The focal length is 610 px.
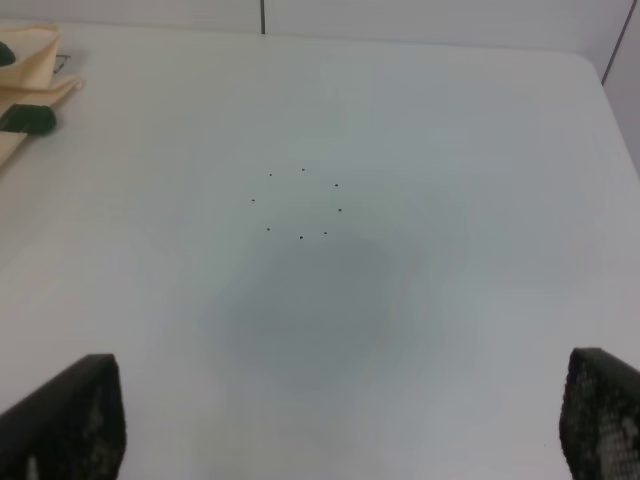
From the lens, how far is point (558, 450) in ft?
1.25

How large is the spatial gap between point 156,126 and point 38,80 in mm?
140

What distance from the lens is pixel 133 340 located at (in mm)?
428

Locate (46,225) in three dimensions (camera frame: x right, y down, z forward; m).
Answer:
(-0.224, -0.013, 0.499)

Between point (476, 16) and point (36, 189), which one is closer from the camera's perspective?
point (36, 189)

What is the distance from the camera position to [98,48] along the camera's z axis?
0.67 metres

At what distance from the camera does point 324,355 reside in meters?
0.42

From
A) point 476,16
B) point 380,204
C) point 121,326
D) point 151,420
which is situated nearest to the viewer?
point 151,420

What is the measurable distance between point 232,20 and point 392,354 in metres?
0.46

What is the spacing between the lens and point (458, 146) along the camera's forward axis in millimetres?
574

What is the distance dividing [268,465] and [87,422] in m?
0.29

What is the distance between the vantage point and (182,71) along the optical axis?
2.126 feet

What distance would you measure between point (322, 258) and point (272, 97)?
0.714ft

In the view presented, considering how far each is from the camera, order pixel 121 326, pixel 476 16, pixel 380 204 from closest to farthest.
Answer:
pixel 121 326 < pixel 380 204 < pixel 476 16

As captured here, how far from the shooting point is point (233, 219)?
0.51 metres

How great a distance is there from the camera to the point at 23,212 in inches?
19.99

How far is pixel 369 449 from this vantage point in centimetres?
37.9

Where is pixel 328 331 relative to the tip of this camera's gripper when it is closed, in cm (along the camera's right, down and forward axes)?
(0.2, 3.5, 31.6)

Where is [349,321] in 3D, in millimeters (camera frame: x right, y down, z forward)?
(20, 59, 441)

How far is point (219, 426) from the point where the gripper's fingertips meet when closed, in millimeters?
289

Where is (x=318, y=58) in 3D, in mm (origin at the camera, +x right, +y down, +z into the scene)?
(-4, -200, 669)

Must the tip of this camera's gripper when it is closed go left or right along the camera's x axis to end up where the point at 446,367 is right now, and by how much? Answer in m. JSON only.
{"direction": "right", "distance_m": 0.083}

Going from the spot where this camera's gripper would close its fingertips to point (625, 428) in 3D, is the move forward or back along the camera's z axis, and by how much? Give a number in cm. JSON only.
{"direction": "back", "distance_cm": 2.2}

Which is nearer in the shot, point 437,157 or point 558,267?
point 558,267

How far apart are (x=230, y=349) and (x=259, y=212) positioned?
0.13m

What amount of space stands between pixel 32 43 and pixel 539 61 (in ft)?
1.79

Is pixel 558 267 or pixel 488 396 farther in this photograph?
pixel 558 267
